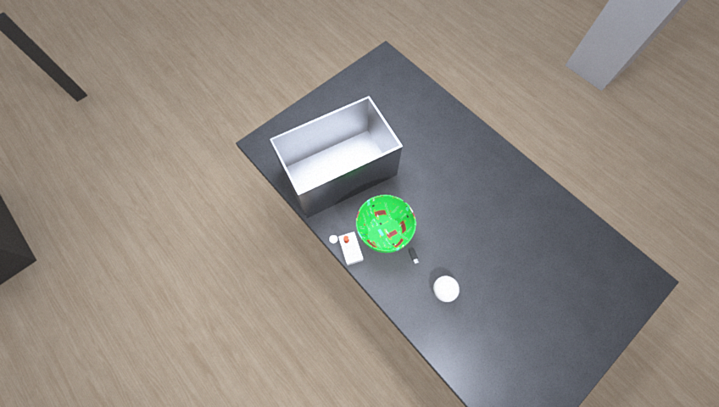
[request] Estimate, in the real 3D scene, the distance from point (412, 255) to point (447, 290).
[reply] 150 millimeters.
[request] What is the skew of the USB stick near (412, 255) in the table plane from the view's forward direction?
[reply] 19 deg.
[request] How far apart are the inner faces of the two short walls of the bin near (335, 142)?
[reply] 312 millimeters.
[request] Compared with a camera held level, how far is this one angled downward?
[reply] 67 deg.
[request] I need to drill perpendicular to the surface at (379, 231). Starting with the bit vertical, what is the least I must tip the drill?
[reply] 0 deg.
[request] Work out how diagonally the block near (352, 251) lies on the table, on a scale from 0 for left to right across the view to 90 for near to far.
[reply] 72 deg.
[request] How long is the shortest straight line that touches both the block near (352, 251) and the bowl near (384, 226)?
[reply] 21 millimeters.
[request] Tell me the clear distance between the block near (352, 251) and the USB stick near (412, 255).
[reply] 138 millimeters.
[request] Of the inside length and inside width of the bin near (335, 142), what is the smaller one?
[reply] 188 millimeters.
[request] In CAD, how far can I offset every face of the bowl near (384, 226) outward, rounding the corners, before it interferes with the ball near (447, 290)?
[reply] 128 millimeters.
